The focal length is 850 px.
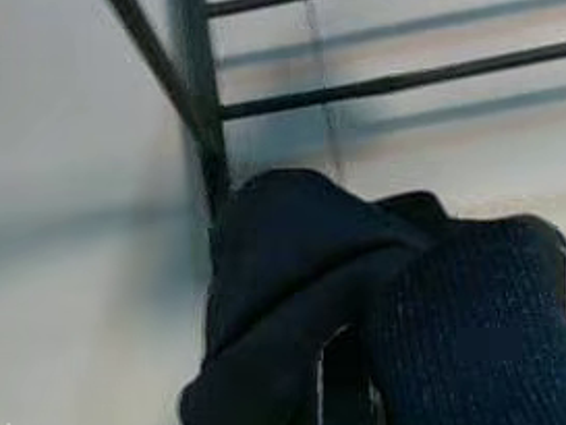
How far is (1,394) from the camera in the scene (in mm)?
901

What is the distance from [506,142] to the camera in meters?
0.86

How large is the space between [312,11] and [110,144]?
0.27 metres

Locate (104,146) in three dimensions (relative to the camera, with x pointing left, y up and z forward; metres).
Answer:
(0.197, 0.074, 0.946)

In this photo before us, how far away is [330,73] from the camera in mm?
914

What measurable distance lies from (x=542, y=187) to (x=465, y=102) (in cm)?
12.1

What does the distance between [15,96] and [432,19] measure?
48.1 centimetres

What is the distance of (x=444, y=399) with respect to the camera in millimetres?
74

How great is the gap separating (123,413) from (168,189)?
9.41 inches

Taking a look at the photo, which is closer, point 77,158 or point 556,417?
point 556,417

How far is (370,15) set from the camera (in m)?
0.92

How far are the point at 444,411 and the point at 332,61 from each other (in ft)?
2.84

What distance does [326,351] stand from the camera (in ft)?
0.29

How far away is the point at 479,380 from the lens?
73 millimetres

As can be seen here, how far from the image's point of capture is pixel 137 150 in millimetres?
939

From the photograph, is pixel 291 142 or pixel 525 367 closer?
pixel 525 367

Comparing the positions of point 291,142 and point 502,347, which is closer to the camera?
point 502,347

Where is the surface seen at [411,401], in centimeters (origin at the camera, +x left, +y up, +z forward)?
(-1.2, -1.7, 7.7)

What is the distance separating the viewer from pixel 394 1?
3.028 ft

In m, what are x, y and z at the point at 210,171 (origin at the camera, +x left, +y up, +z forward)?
(0.067, 0.039, 0.793)

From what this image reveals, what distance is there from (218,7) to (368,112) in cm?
20.0
